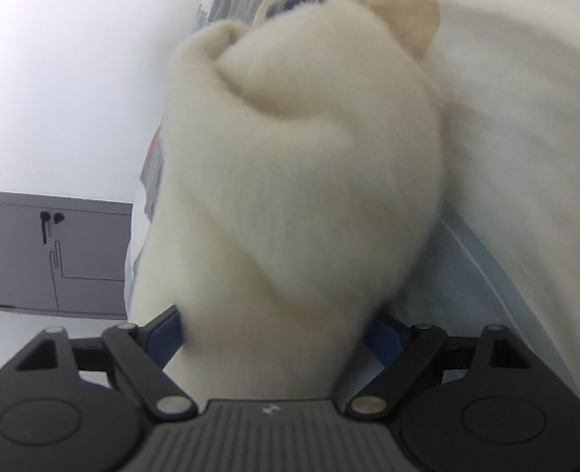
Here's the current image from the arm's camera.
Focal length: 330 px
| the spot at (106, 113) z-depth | 976 mm |
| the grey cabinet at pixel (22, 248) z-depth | 1200 mm |
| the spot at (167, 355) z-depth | 103 mm |
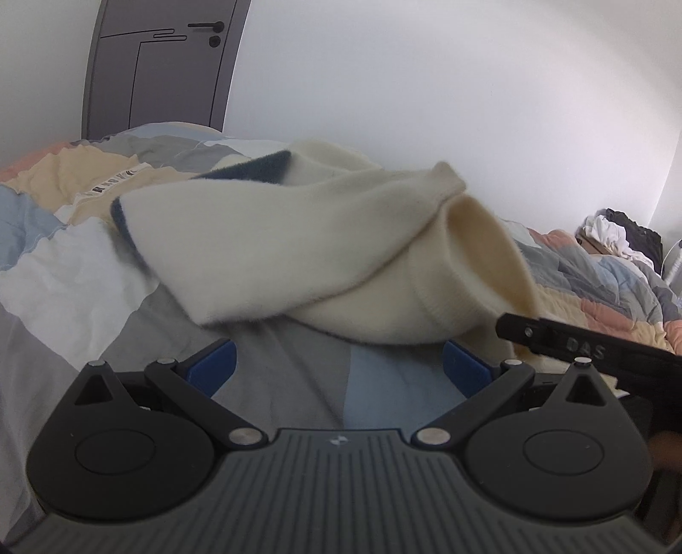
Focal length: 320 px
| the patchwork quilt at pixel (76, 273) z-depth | 214 mm |
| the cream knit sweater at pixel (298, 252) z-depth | 262 mm |
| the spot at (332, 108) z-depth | 1063 mm |
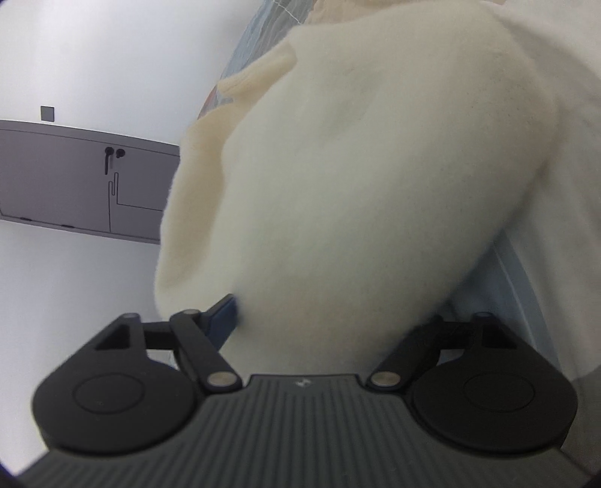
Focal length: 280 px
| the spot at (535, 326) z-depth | 73 mm |
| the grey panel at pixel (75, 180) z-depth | 1187 mm |
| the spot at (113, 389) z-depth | 44 mm |
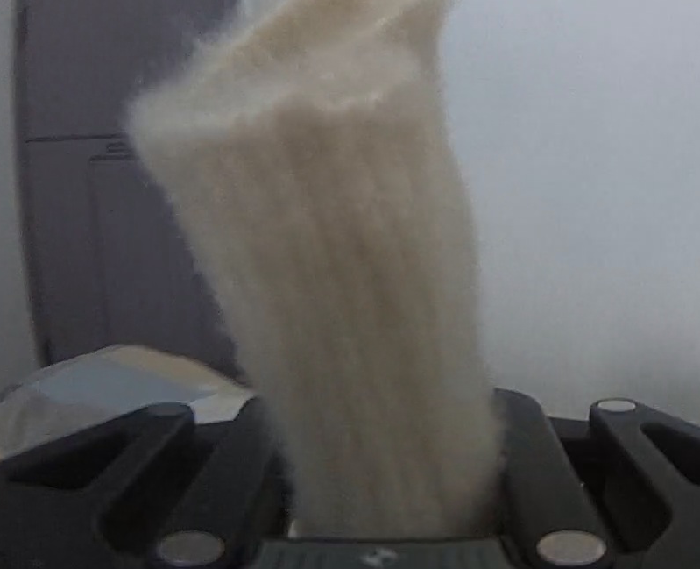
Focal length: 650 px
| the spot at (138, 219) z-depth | 1576 mm |
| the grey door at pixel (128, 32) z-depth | 1469 mm |
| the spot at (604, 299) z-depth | 1047 mm |
